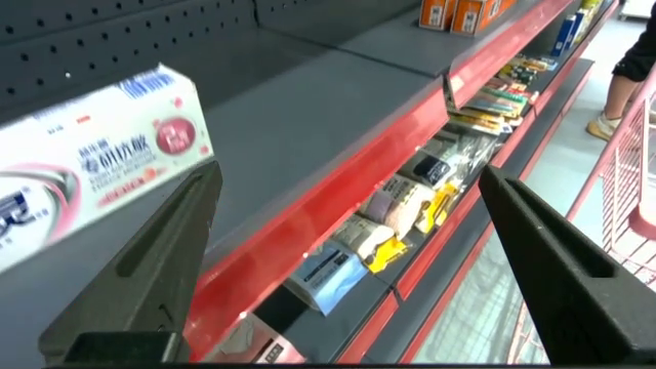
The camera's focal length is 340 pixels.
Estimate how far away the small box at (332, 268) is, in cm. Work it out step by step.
Actual size ~ 12.8 cm
Edge pixels: (303, 300), (351, 250)
Size in the image = sqrt((351 - 303)**2 + (300 - 250)**2) = 69 px
Depth = focal length * actual size / size in the image = 340 * 12.8 / 69 = 63.1 cm
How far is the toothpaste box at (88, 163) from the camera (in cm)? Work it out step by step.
Actual size ~ 7.1 cm
Edge pixels: (58, 106), (114, 210)
Size in the image = sqrt((114 - 58)**2 + (210 - 106)**2) = 118 px
Depth = focal length * actual size / size in the image = 340 * 7.1 / 118 = 20.5 cm
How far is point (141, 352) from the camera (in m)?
0.062
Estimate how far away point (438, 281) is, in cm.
106.0
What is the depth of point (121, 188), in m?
0.228
